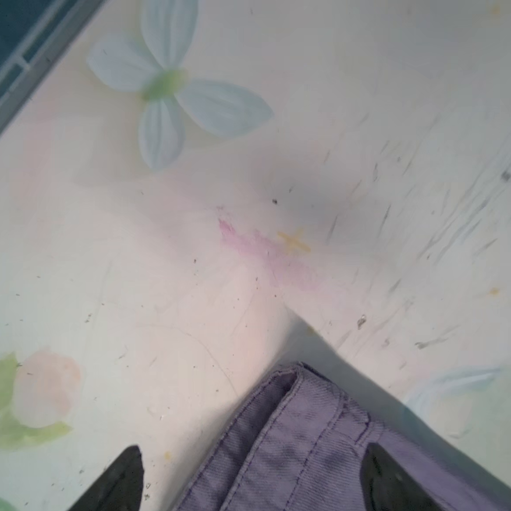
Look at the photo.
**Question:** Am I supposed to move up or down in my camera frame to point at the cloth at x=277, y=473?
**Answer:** down

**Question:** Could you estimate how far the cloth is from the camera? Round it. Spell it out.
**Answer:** eighteen centimetres

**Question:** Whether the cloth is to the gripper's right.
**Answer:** yep

